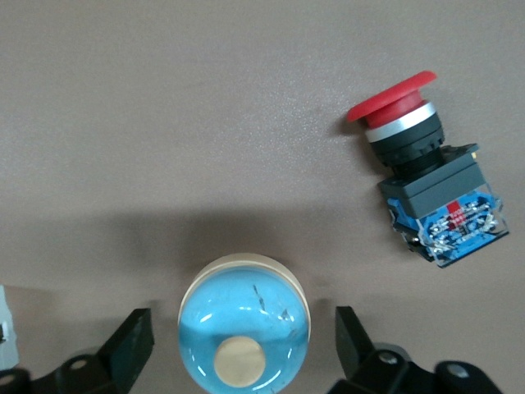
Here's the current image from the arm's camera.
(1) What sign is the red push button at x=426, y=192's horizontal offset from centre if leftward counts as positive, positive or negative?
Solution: negative
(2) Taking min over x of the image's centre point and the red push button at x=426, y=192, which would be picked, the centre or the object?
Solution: the centre
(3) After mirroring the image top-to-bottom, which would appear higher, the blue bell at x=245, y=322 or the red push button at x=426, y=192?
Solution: the blue bell
